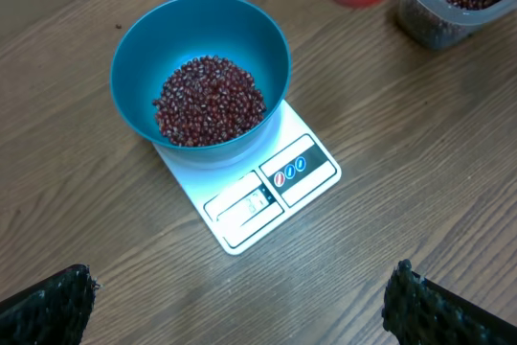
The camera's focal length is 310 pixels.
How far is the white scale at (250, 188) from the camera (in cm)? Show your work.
Actual size ≈ 15.1 cm
Edges: (193, 202), (306, 125)
Apparent size = √((306 − 193)² + (202 − 125)²) = 137 px
Depth = focal length × actual size / apparent size = 310 × 15.1 / 137 = 34.2 cm
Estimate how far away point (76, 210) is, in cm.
35.6
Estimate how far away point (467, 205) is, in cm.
33.4
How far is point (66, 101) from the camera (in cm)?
40.4
